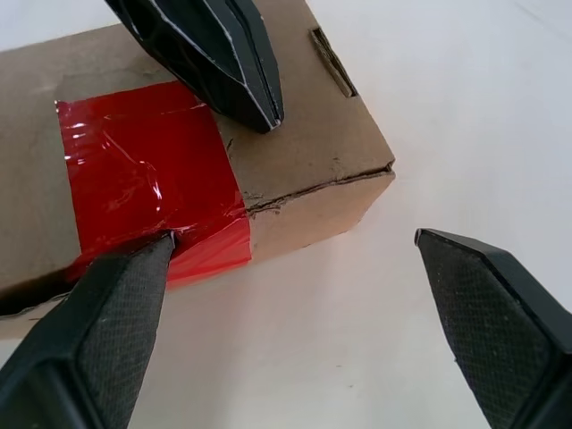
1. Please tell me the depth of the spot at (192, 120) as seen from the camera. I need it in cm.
11.1 centimetres.
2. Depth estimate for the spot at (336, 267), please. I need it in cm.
14.6 centimetres.
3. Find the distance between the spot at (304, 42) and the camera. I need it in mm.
127 millimetres.
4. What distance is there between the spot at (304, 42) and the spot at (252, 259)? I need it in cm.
8.1 centimetres.
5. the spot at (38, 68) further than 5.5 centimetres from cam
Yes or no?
Yes.
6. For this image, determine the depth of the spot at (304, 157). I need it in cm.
10.8 centimetres.
